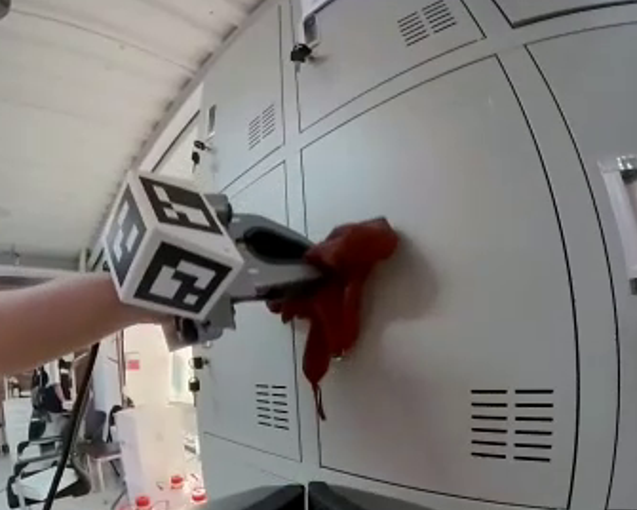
Query: Say the depth of the surface at (x=535, y=309). Answer in metres.
Result: ~0.195 m
Query: What is the Euclidean distance between the surface at (x=542, y=227) and the surface at (x=231, y=78), in metres?
Result: ~0.676 m
Query: Between the surface at (x=231, y=78) and the surface at (x=130, y=474), how much farther out is the latter, in metres?
Result: ~0.416 m
Query: am i right that the surface at (x=451, y=282) is further from camera than the surface at (x=124, y=200)
Result: Yes
